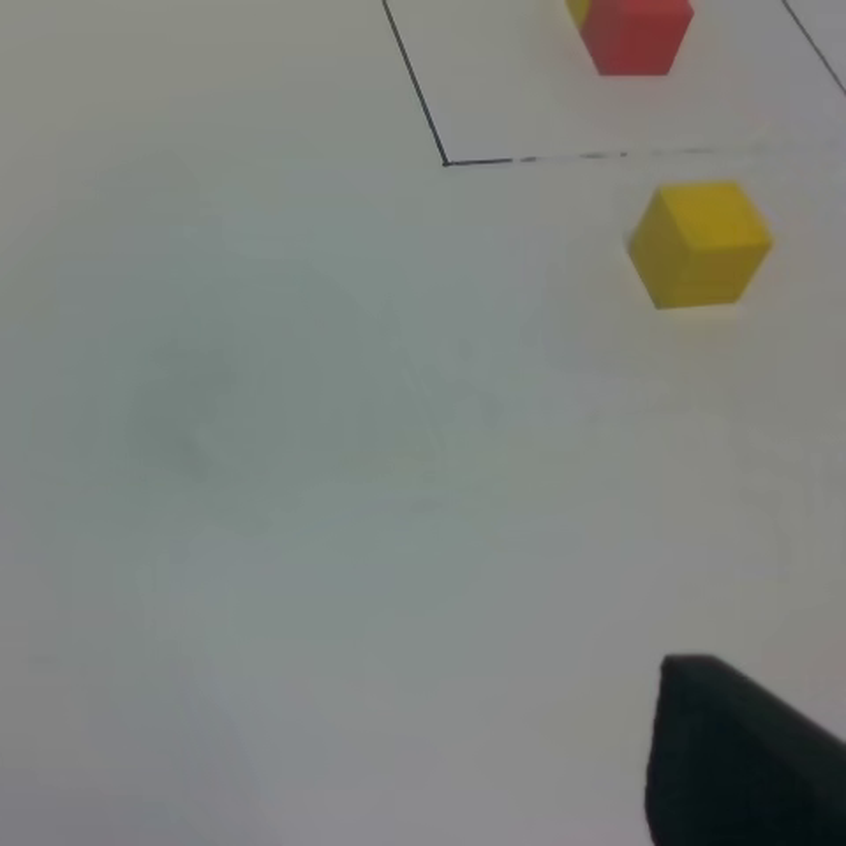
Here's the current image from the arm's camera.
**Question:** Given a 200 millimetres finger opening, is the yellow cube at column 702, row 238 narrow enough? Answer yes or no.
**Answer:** yes

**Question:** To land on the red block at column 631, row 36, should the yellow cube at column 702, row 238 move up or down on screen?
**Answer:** up

